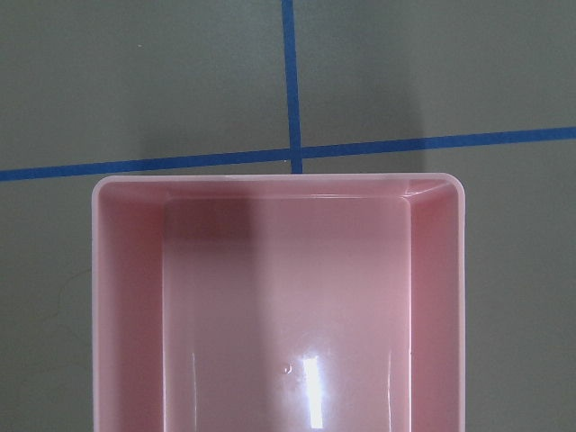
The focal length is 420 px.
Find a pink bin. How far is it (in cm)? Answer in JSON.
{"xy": [265, 303], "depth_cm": 37.0}
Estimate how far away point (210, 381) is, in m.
0.374
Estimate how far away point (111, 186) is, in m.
0.286
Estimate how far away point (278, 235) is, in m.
0.369
